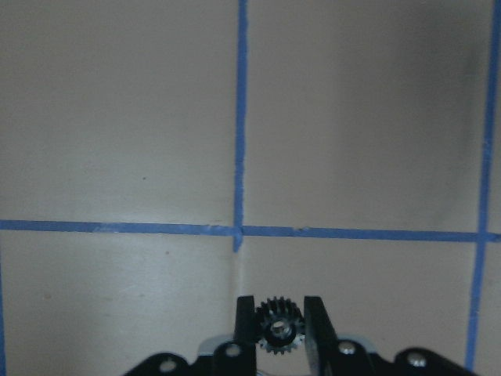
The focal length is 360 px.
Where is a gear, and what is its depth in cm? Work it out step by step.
Location: (280, 320)
Endpoints: (278, 298), (283, 353)
Span in pixels = √((283 − 278)² + (353 − 298)²) = 55 px
True span ≈ 2.2 cm
Distance from the camera = focal length × true span / span in pixels = 360 × 2.2 / 55 = 14.4 cm
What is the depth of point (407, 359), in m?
0.104
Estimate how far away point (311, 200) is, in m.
0.361
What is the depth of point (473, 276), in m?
0.375
